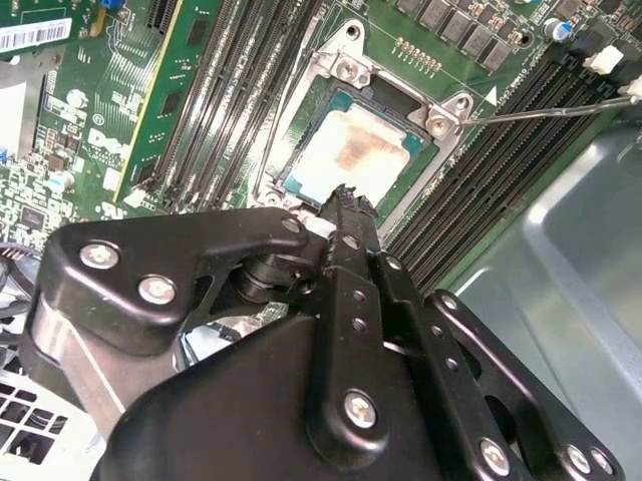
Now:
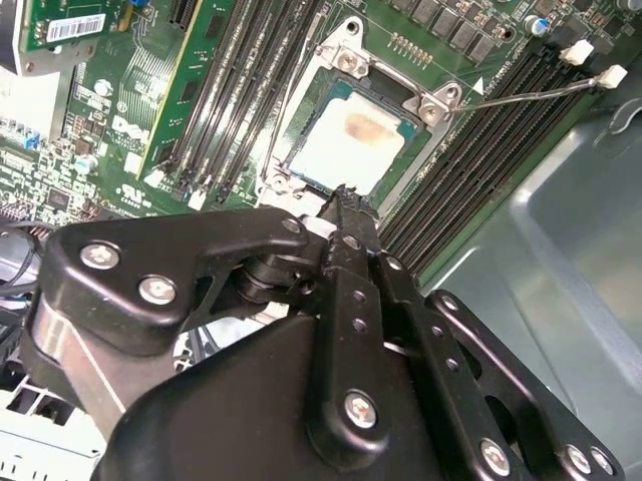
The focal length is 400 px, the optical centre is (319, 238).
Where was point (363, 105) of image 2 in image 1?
[365, 118]
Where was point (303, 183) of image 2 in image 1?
[299, 201]
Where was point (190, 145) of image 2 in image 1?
[174, 161]
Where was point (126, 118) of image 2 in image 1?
[104, 132]
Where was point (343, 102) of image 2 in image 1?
[343, 115]
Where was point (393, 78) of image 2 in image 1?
[398, 88]
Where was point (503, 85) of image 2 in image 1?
[518, 96]
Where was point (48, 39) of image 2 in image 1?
[1, 49]
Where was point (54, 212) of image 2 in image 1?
[29, 232]
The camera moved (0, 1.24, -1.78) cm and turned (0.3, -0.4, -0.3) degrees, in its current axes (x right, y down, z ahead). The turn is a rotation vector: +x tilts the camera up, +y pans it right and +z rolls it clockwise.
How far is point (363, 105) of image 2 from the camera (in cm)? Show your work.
Match in image 1: (365, 118)
Lens distortion: small
With the camera's turn undone = (365, 118) rotated by (-0.3, 0.4, 0.3) degrees = (368, 120)
Parallax in y = 120 - 105 = 15 px
Pixels from centre = 120 - 238 = -118 px
Depth = (focal length * move down - pixels from centre * move ahead) / parallax = (400 * 1.24 - (-118) * (-1.78)) / 15 = (496 - 210.04) / 15 = 285.96 / 15 = 19.1 cm
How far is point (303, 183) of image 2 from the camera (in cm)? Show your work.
Match in image 1: (299, 201)
Lens distortion: small
With the camera's turn undone = (299, 201) rotated by (-0.3, 0.4, 0.3) degrees = (302, 203)
Parallax in y = 203 - 183 = 20 px
Pixels from centre = 203 - 238 = -35 px
Depth = (focal length * move down - pixels from centre * move ahead) / parallax = (400 * 1.24 - (-35) * (-1.78)) / 20 = (496 - 62.3) / 20 = 433.7 / 20 = 21.7 cm
